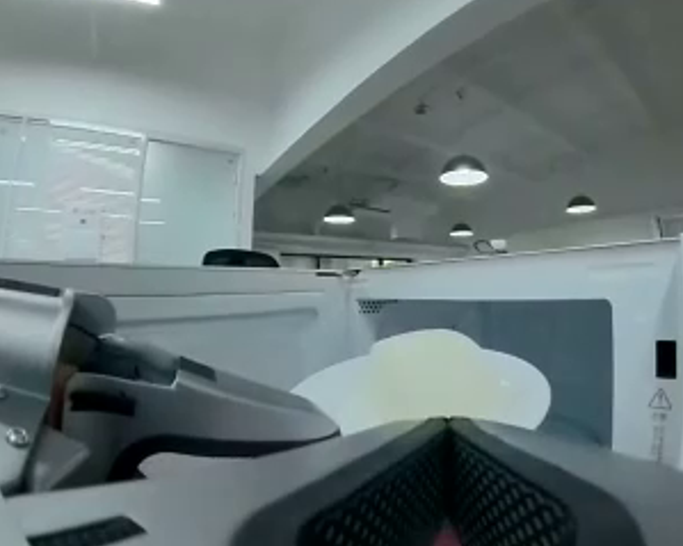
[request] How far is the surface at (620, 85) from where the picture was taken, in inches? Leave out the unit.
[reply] 97.6
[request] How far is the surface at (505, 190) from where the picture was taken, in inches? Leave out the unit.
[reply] 205.5
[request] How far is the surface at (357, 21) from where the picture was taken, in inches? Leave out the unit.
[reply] 78.1
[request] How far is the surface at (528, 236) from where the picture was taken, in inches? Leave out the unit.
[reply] 215.8
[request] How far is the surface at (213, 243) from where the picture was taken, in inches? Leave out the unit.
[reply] 134.7
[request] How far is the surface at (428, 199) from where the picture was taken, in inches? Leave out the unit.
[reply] 228.9
